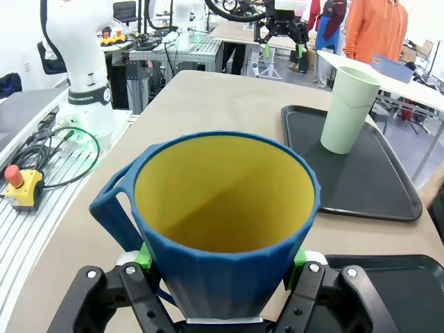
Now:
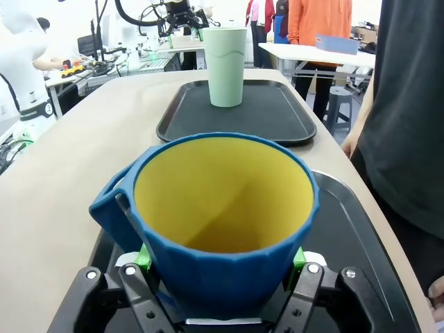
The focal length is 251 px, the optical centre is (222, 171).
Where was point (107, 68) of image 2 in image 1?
[152, 43]
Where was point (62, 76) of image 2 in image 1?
[102, 44]
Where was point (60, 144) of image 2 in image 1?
hidden
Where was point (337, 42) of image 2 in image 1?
[394, 67]
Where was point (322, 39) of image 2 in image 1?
[381, 60]
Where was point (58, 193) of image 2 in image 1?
hidden
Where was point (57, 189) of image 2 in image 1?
hidden
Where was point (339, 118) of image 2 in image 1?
hidden
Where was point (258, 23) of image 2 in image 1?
[302, 20]
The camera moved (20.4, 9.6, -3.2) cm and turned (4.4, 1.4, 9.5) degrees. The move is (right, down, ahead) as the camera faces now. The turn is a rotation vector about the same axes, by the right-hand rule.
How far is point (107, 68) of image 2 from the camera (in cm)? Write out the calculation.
In image 1: (152, 43)
Lens distortion: too large to triangulate
Depth by eye ≈ 164.0 cm
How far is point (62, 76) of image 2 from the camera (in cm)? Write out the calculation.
In image 1: (102, 44)
Lens distortion: too large to triangulate
Depth by eye ≈ 154.3 cm
